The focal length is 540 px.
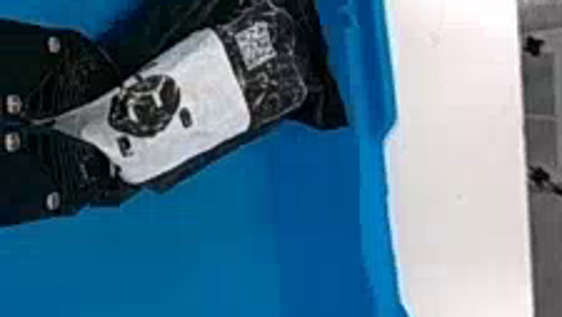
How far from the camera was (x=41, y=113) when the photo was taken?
0.153 metres

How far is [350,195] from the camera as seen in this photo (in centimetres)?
22.0

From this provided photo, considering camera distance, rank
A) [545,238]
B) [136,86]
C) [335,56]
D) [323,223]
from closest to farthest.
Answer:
[136,86], [335,56], [323,223], [545,238]

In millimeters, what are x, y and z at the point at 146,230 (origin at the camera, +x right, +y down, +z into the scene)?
(-60, 32, 243)

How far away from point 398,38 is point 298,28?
0.127 m

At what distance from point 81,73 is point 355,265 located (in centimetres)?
13.2

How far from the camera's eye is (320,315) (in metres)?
0.258

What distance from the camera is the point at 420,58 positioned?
0.315 metres

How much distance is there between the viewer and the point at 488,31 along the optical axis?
343mm

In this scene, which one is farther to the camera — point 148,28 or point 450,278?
point 450,278

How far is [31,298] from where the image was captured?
22.2 centimetres

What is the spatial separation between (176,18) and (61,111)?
4.8 cm

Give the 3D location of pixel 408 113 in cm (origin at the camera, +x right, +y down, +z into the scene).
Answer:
(7.5, -2.7, 31.5)

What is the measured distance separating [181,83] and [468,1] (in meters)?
0.226

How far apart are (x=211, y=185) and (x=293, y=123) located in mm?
51

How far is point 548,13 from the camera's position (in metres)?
1.631

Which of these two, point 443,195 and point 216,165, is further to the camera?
point 443,195

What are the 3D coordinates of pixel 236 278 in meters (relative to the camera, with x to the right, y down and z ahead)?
(-0.022, 0.059, 0.272)

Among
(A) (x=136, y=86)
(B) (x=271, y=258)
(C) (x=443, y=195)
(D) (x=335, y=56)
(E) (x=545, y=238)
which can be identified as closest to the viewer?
(A) (x=136, y=86)

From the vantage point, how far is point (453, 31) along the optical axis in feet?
1.070

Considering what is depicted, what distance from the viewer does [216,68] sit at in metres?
0.180

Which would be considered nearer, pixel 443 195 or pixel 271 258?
pixel 271 258

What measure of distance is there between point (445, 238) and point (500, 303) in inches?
3.23
